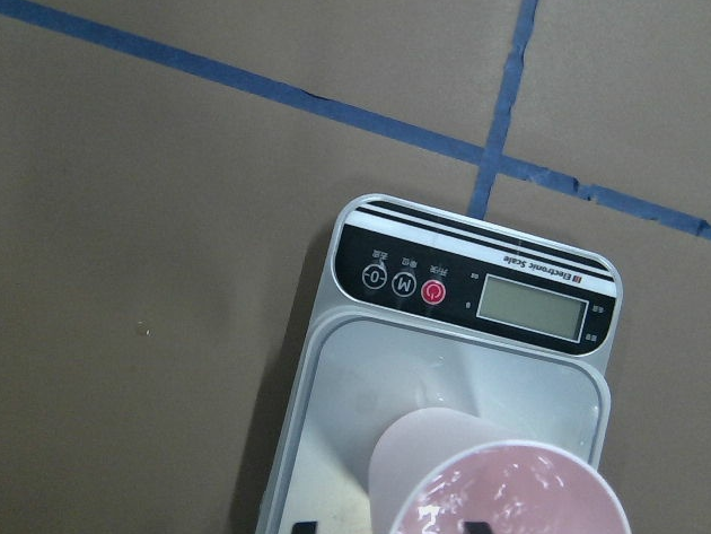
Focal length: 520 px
Tell which is farther away: the point at (288, 418) or the point at (552, 154). point at (552, 154)
Camera distance of the point at (659, 73), in centimeters? Leave out the unit. 28.6
Determine whether the point at (687, 168) is positioned at a distance of less than 60 centimetres from the camera. Answer yes or no. Yes
So how far away from us is the point at (214, 235) in this picture, in centimeters? Leave out the unit. 25.6
Where along the depth axis is the point at (321, 149), counting from the camera, in centimeters? Leave out the unit. 26.3
